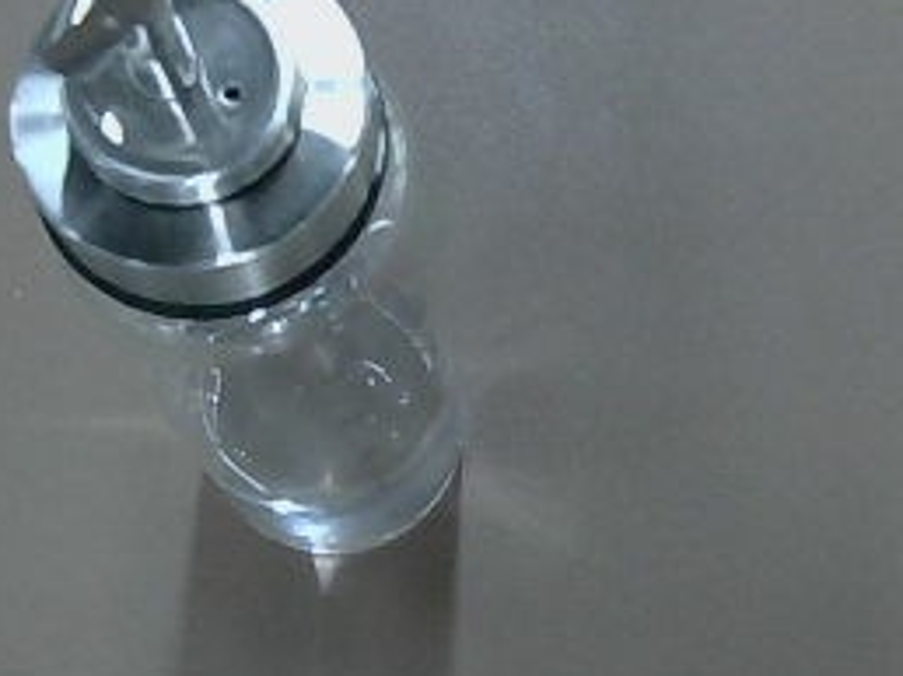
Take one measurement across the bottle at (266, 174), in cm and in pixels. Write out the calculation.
Physical size ~ 5.1 cm
Edge pixels: (77, 274), (394, 108)
Size in pixels = sqrt((394 - 77)**2 + (274 - 108)**2) = 358 px
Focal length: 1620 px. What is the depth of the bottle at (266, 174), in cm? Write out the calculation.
Distance = focal length * physical size / size in pixels = 1620 * 5.1 / 358 = 23.1 cm
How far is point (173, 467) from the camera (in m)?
0.383
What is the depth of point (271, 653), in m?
0.369
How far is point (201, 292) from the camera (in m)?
0.227
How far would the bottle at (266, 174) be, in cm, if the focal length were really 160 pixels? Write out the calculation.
Distance = focal length * physical size / size in pixels = 160 * 5.1 / 358 = 2.3 cm
